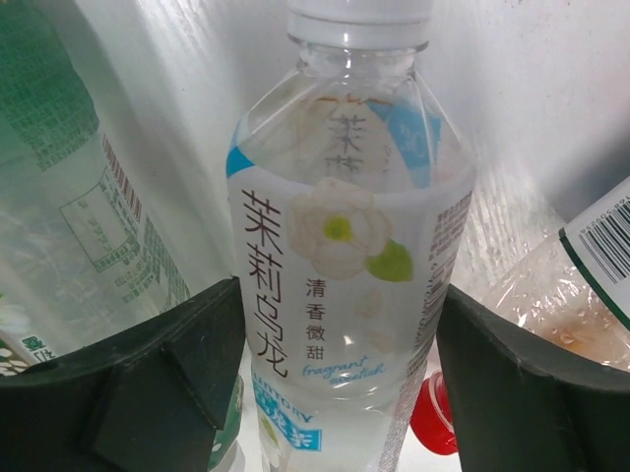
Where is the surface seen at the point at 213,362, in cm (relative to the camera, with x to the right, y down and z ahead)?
(-2.7, 3.4, 11.6)

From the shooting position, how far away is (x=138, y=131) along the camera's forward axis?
0.146m

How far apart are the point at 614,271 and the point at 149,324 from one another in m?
0.126

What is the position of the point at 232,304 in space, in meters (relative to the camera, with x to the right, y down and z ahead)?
(-0.025, 0.021, 0.133)

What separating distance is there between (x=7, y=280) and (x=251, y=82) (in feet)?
0.273

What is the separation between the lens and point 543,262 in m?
0.143

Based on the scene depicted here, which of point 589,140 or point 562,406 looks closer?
point 562,406

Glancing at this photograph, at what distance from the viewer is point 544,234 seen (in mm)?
162

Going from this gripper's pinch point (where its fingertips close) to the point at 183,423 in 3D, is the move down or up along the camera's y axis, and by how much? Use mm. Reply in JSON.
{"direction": "down", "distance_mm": 24}

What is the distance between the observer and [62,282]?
114mm

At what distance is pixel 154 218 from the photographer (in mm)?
167

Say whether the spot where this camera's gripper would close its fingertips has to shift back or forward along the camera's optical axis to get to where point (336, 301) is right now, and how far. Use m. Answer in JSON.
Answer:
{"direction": "back", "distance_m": 0.052}

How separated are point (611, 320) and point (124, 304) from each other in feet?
0.467

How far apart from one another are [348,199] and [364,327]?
36mm

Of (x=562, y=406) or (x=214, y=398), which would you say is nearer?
(x=562, y=406)

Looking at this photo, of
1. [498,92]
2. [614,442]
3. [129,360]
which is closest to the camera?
[614,442]

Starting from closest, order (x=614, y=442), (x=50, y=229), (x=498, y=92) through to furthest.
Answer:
1. (x=614, y=442)
2. (x=50, y=229)
3. (x=498, y=92)

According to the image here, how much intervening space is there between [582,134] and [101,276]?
15.5 centimetres

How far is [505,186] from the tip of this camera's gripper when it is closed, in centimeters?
7.1

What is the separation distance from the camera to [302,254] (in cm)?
9.0

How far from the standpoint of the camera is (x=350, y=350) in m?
0.107

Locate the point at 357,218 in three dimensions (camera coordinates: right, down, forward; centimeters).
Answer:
(0.9, -0.3, 8.4)

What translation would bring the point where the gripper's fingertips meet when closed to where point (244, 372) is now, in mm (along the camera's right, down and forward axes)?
(-45, 53, 78)

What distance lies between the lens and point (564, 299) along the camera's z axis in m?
0.130

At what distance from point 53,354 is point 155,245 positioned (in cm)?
4.1

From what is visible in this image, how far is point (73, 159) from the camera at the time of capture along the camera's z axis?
0.359ft

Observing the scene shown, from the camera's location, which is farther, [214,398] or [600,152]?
[600,152]
